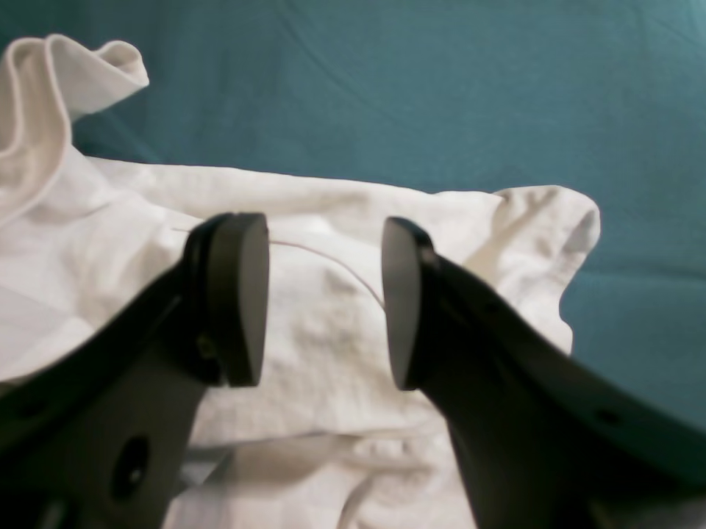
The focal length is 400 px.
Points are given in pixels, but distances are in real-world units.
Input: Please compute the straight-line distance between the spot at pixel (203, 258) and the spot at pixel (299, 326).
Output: 10.6 cm
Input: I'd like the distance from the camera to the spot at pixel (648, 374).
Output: 24.5 cm
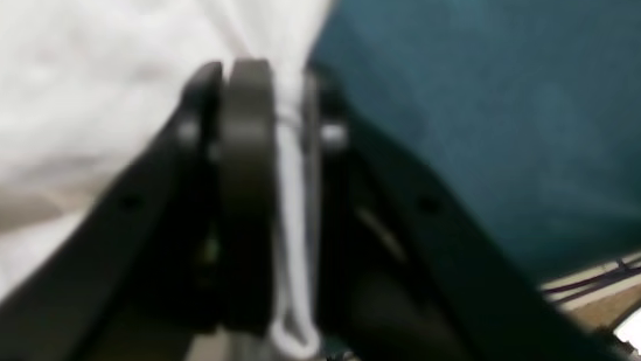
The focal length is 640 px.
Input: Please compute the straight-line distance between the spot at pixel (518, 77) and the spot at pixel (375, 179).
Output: 5.6 cm
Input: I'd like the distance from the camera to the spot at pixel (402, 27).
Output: 13.6 cm
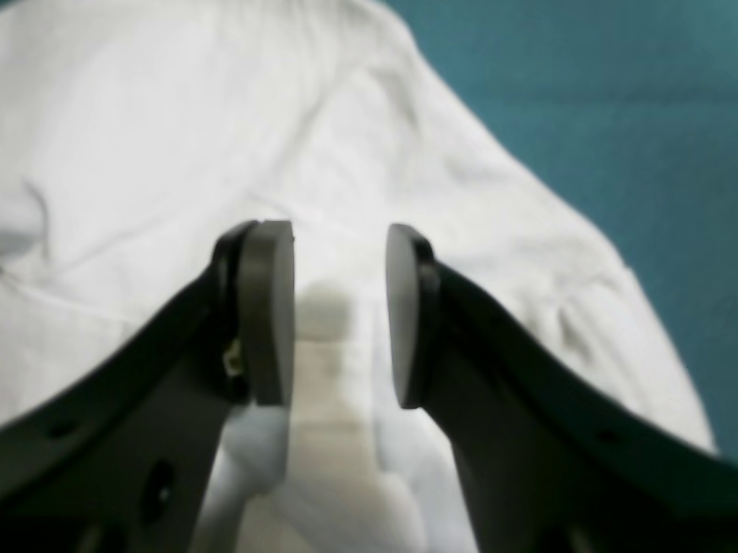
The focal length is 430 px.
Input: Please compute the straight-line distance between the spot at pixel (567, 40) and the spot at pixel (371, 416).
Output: 14.8 cm
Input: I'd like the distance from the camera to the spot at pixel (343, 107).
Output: 15.8 cm
